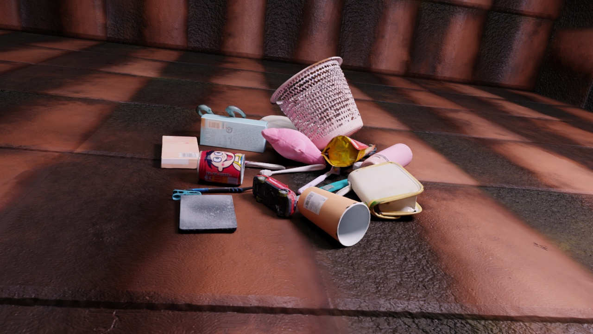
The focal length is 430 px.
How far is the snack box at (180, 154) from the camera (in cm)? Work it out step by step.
Opposite edges: (161, 152), (199, 152)
Physical size across the view ~ 9.0 cm
Size in pixels = 199 - 161 = 38 px
Distance = focal length * physical size / size in pixels = 430 * 9.0 / 38 = 101.8 cm
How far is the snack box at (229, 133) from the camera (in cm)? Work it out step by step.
Opposite edges: (200, 131), (265, 140)
Physical size across the view ~ 17.4 cm
Size in pixels = sqrt((265 - 200)**2 + (140 - 131)**2) = 66 px
Distance = focal length * physical size / size in pixels = 430 * 17.4 / 66 = 113.4 cm
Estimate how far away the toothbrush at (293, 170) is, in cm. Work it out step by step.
Opposite edges: (259, 173), (326, 166)
Physical size across the view ~ 15.8 cm
Size in pixels = sqrt((326 - 259)**2 + (173 - 166)**2) = 67 px
Distance = focal length * physical size / size in pixels = 430 * 15.8 / 67 = 101.4 cm
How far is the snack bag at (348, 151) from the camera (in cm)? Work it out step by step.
Opposite edges: (321, 153), (375, 146)
Physical size across the view ~ 13.5 cm
Size in pixels = sqrt((375 - 321)**2 + (153 - 146)**2) = 54 px
Distance = focal length * physical size / size in pixels = 430 * 13.5 / 54 = 107.5 cm
